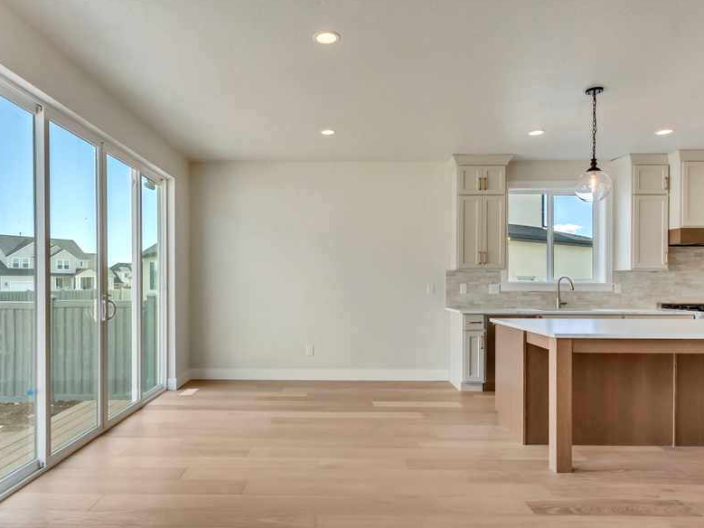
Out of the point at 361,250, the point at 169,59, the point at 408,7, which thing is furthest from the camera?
the point at 361,250

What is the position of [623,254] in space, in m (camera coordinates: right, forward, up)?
(2.90, 5.43, 0.09)

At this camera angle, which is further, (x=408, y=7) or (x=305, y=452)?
(x=305, y=452)

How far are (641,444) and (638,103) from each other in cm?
246

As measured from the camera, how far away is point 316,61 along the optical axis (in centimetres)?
305

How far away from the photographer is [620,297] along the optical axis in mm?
5573

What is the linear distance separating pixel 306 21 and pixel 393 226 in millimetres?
3226

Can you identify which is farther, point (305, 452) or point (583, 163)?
point (583, 163)

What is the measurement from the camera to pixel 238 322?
5525 mm

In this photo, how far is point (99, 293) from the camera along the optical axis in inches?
135

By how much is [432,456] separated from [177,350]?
9.96 feet

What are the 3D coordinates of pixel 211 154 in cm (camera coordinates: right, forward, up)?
(-151, 524, 117)

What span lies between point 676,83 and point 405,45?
196 centimetres

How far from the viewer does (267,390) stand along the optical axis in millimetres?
4945

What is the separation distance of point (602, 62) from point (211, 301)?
4.29 metres

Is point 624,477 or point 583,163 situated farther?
point 583,163

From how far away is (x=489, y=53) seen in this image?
9.78 ft

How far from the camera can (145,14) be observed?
2463 millimetres

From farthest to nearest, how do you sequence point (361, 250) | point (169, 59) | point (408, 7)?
point (361, 250)
point (169, 59)
point (408, 7)

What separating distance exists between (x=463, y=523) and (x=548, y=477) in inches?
32.5

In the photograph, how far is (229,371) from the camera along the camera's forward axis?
18.0 ft

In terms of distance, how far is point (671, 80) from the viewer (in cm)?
338

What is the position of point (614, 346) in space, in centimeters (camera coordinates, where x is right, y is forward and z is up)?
(154, 295, -49)
